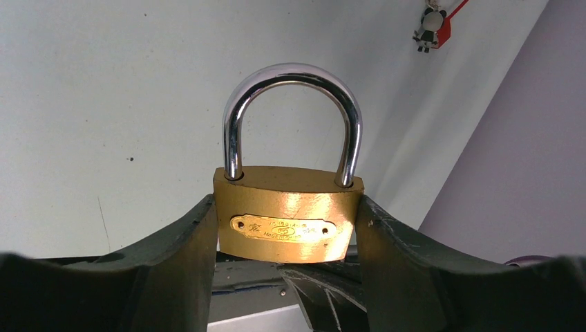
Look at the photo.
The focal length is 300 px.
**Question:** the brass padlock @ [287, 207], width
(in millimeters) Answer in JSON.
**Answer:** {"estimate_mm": 56}

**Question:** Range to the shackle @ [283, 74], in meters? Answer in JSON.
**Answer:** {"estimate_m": 0.106}

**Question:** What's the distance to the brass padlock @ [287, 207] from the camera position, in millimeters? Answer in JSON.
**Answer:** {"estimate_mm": 131}

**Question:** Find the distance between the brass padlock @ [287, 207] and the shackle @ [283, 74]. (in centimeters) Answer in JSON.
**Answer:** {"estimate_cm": 5.6}

